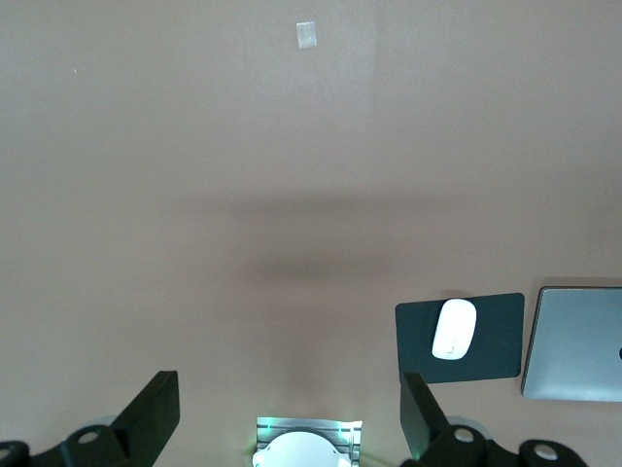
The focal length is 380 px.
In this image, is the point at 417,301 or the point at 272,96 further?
the point at 417,301

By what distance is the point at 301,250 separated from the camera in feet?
1.950

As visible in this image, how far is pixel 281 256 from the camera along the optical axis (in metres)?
0.599

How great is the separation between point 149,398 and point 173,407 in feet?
0.078

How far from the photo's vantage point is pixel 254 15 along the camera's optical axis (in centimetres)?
49.3

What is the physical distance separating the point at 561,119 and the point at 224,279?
1.799 feet

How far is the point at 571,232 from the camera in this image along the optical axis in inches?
22.10

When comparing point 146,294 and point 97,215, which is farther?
point 146,294

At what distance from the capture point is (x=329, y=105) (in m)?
0.524

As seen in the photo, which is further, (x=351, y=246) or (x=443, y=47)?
(x=351, y=246)

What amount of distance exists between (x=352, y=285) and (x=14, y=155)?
55.9 centimetres

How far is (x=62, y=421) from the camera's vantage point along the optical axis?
2.402 ft

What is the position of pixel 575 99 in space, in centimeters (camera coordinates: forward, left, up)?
(50.5, -35.4, 18.7)

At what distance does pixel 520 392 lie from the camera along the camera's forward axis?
0.654 metres

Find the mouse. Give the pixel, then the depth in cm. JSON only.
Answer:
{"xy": [454, 328], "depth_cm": 60.2}

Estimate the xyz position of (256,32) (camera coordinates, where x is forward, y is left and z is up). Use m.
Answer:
(0.500, 0.077, 0.274)

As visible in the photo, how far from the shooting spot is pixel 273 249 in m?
0.596

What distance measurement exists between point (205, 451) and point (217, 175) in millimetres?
548

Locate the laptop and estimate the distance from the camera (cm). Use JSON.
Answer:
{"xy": [578, 342], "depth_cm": 60.9}
